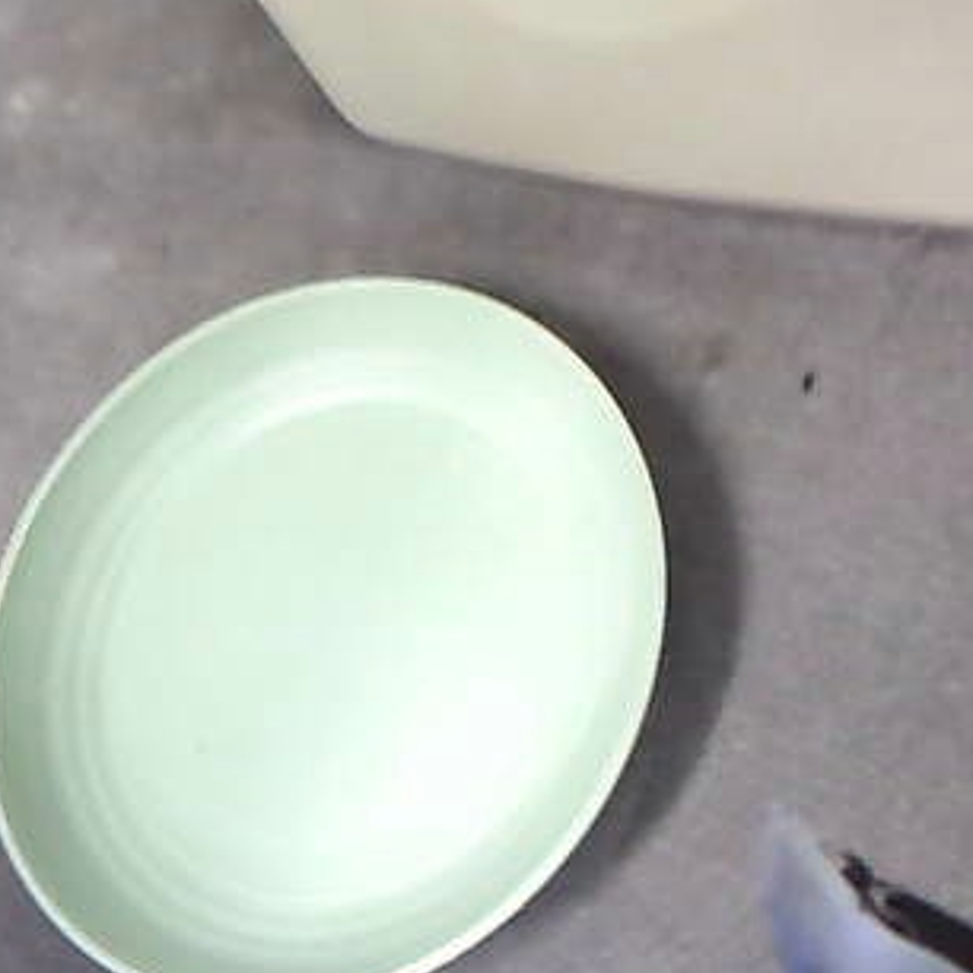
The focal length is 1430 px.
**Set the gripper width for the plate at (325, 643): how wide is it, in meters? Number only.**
0.197

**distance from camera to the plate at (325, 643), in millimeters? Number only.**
387

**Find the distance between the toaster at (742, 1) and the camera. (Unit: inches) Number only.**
11.2

